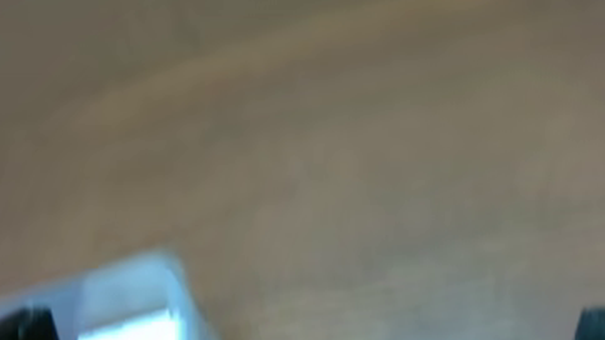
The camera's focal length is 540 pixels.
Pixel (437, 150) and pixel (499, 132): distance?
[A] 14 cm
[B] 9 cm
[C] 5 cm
C

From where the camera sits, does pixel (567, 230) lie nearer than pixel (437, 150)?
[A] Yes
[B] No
A

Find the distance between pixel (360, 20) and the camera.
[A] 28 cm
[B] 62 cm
B

